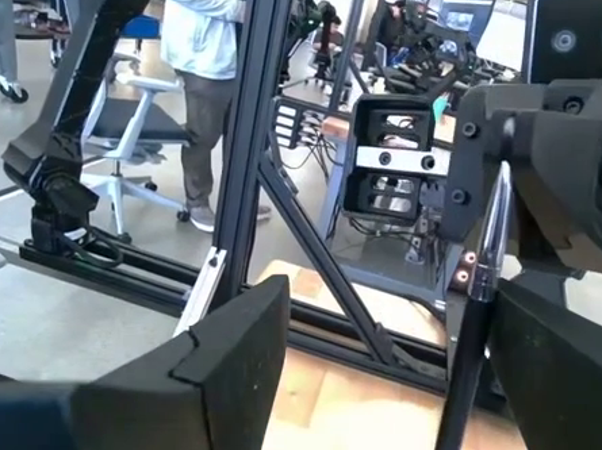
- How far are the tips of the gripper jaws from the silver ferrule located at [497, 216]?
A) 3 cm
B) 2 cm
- A
